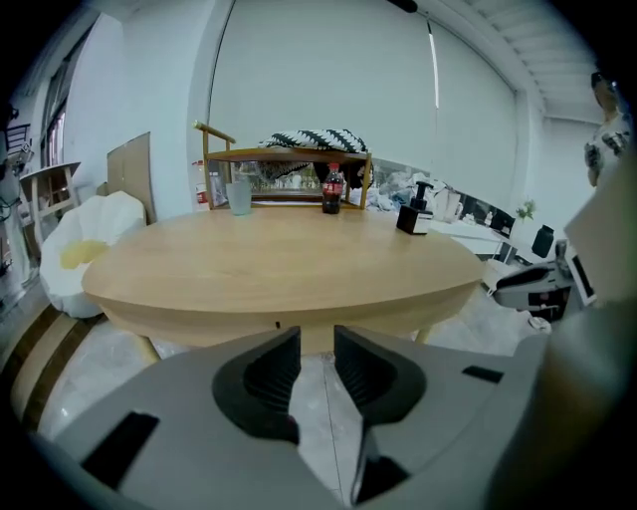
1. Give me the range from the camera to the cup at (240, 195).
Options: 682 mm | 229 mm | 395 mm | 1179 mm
395 mm
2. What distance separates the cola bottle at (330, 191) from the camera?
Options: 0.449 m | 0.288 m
0.449 m
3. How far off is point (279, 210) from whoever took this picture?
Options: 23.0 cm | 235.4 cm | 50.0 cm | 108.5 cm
50.0 cm
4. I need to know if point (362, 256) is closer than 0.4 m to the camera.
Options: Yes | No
Yes
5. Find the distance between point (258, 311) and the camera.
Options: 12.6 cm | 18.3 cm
12.6 cm
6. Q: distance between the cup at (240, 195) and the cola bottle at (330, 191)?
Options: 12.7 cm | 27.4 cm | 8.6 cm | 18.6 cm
27.4 cm
